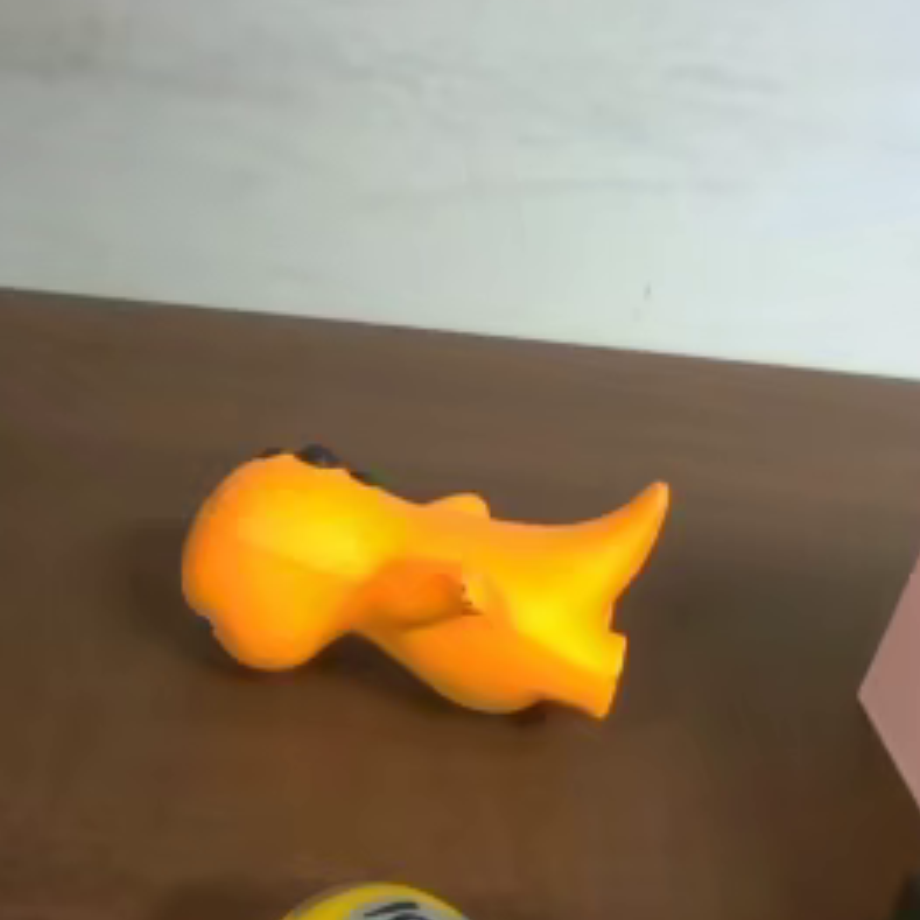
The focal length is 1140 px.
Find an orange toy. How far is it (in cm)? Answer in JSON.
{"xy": [477, 596], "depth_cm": 32.4}
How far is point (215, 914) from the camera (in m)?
0.292
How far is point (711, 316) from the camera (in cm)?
61.2
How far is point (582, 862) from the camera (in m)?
0.317
